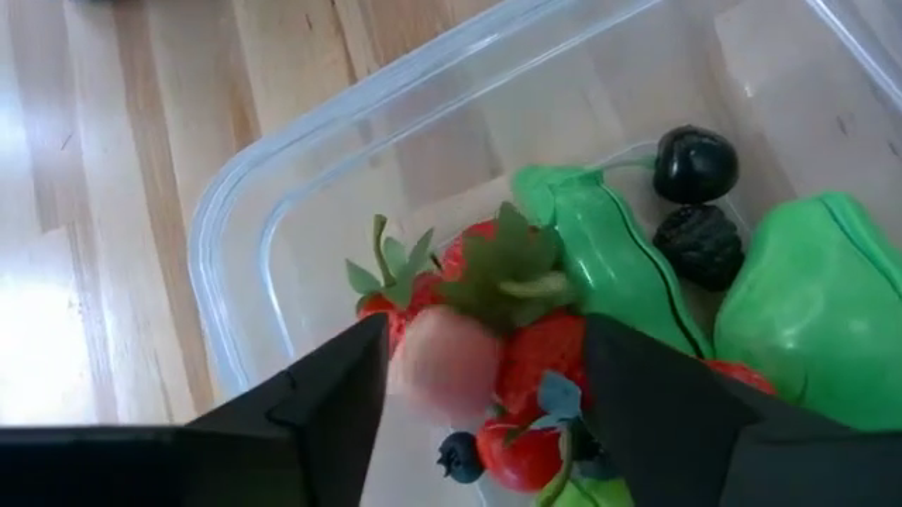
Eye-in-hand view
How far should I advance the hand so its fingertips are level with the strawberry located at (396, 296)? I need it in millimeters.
The strawberry located at (396, 296): 22 millimeters.
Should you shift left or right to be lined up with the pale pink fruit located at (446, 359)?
Left, as far as I can tell.
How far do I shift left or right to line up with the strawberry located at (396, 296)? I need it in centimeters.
Maybe 2.7 centimeters to the left.
